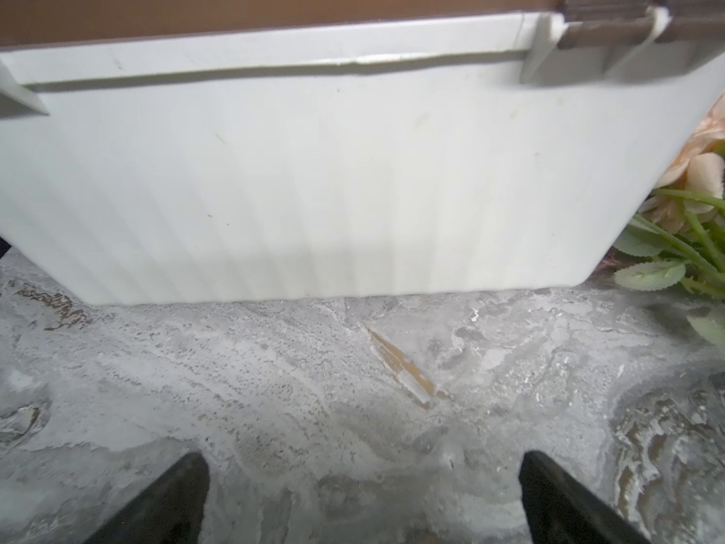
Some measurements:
* **fingertip distance (the bouquet) (cm):** 20
